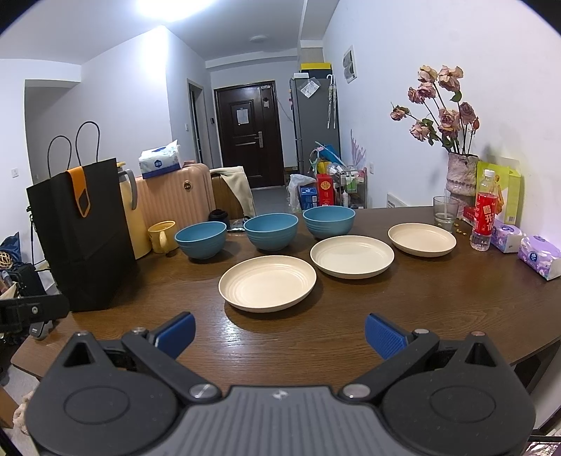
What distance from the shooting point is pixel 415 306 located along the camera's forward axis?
1.452 ft

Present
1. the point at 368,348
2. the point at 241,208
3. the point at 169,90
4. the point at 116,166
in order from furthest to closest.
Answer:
1. the point at 169,90
2. the point at 241,208
3. the point at 116,166
4. the point at 368,348

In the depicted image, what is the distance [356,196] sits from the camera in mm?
2420

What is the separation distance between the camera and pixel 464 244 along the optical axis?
63.8 cm

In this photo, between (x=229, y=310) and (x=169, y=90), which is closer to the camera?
(x=229, y=310)

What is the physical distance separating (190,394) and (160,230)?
87.0cm

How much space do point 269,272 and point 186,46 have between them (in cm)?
404.6

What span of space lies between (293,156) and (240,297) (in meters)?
4.710

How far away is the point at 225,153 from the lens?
15.571ft

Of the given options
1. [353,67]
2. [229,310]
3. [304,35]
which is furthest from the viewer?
[304,35]

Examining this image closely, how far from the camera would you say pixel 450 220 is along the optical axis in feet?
2.220

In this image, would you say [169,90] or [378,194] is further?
[169,90]

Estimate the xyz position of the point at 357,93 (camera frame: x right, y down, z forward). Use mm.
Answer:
(715, -1518, 2045)

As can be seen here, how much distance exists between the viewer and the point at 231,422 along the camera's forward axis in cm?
4.5

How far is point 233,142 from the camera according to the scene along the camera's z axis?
463.7cm

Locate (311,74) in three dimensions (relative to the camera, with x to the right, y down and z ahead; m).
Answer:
(0.385, -2.318, 2.763)

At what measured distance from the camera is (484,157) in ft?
2.308

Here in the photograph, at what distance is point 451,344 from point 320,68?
11.909 ft

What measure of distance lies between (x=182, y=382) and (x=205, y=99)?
4.764 metres

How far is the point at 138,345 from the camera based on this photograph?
7.5 cm

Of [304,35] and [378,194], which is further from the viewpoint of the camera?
[304,35]

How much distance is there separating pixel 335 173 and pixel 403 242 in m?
1.822

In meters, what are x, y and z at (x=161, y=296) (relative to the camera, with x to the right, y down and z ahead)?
(-0.288, 0.101, 0.570)
